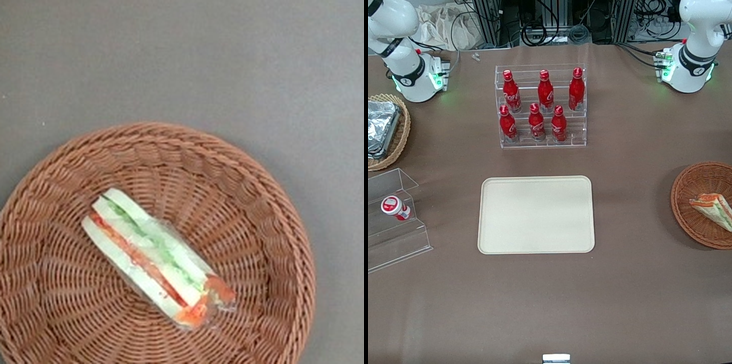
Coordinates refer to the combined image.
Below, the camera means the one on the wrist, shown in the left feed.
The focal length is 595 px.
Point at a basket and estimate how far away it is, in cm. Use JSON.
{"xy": [60, 361], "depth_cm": 56.9}
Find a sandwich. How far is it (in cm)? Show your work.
Pixel: (156, 257)
Endpoints: (134, 285), (180, 239)
Span in pixels = √((180 − 134)² + (285 − 239)²) = 65 px
True span ≈ 5.2 cm
Depth = focal length × true span ÷ span in pixels = 595 × 5.2 ÷ 65 = 47.6 cm
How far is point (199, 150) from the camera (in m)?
0.500
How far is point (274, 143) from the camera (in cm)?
55.4
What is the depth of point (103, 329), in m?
0.573
